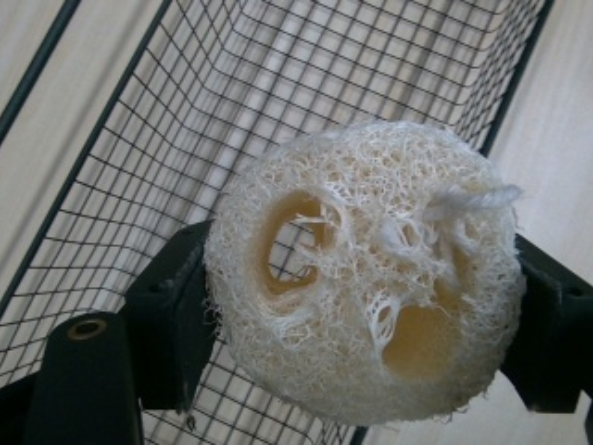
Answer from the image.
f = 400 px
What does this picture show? A black gripper holds a pale, fibrous loofah with a white cord on it, above a dark wire mesh basket on a light wood-look surface.
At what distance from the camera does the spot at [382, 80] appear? 24.1cm
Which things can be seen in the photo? A loofah with a white cord, a black gripper, a dark wire mesh basket and a light wood-look surface are in view.
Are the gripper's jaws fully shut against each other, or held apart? The jaws are held apart, with an object between them.
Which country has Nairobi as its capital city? Nairobi is the capital of Kenya.
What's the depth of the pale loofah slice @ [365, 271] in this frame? 7.2cm
